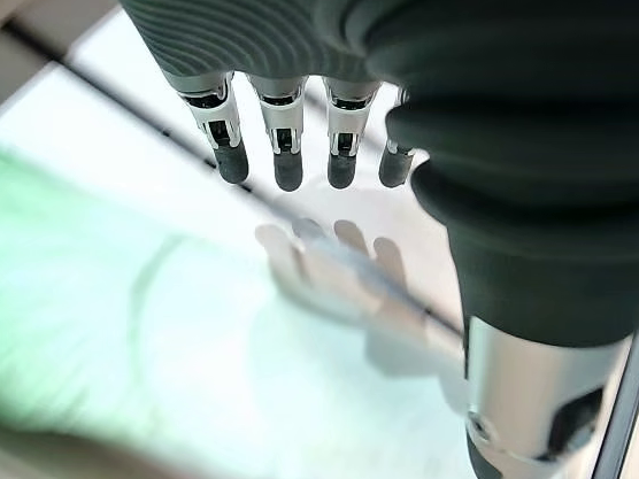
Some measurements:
Q: Judge whether pixel x=328, y=23 lies more than 0.04 m away from the camera.
A: Yes.
Q: If I'm looking through this camera, how far away is pixel x=584, y=380? Tell me briefly.
A: 0.073 m, roughly.
Q: Quick one: pixel x=217, y=113 nearer the lens than pixel x=471, y=218?
A: No.
Q: What's the z-distance of pixel x=300, y=14 from the camera? Tell me briefly.
A: 0.068 m from the camera.
Q: Out of pixel x=462, y=357 and pixel x=538, y=450, which is closer in? Tell me briefly.
A: Pixel x=538, y=450, by the look of it.
Q: How far is pixel x=328, y=23 located from pixel x=584, y=380? Answer in a sentence.
A: I'd say 0.085 m.
